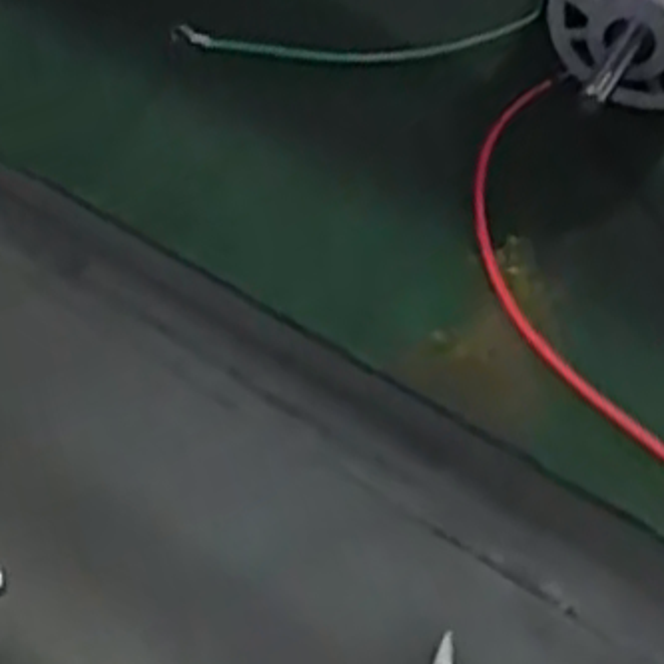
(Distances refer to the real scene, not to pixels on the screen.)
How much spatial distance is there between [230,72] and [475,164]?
4.49 inches

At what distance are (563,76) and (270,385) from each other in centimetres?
21.5

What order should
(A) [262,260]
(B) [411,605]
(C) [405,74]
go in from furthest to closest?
(C) [405,74]
(A) [262,260]
(B) [411,605]

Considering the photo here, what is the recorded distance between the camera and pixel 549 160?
51.9 centimetres

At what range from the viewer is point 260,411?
0.413m

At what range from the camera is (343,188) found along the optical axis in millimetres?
489

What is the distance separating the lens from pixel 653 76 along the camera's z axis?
52.0 centimetres

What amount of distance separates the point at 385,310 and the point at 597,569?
0.402 feet

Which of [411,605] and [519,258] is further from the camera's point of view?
[519,258]

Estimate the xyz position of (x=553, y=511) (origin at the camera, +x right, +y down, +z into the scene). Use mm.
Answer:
(71, 58, 402)

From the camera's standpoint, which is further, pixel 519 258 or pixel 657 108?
pixel 657 108

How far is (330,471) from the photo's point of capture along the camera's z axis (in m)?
0.404

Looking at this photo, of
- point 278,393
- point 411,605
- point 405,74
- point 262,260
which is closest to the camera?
point 411,605

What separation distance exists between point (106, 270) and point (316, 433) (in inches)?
4.05

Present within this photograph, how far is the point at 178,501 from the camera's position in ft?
1.286

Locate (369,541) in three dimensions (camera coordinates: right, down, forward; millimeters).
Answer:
(12, 65, 389)

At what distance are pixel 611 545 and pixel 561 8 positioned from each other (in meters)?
0.249

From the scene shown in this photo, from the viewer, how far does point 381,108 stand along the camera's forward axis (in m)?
0.522

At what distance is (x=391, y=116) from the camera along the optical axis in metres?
0.519

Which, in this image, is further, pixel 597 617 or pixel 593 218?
pixel 593 218

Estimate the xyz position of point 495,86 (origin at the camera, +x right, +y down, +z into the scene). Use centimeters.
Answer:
(7.2, -10.8, 53.7)

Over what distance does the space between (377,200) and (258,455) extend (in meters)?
0.131

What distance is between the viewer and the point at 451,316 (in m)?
0.460
